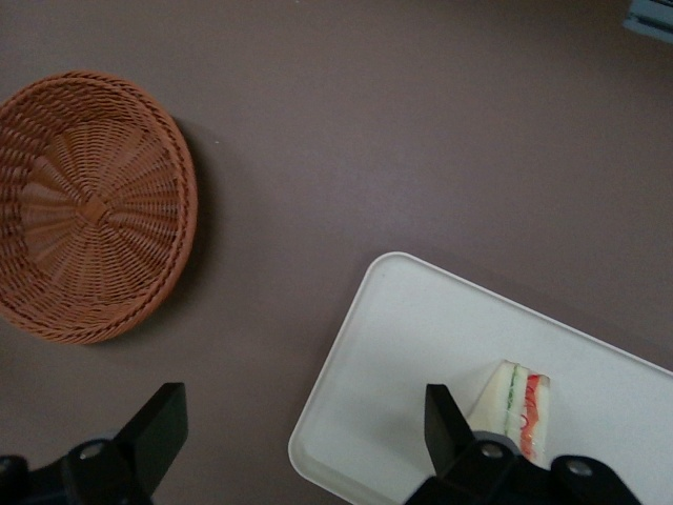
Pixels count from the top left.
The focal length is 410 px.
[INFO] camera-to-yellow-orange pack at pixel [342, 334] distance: No yellow-orange pack in view
[INFO] tray pixel: [411, 347]
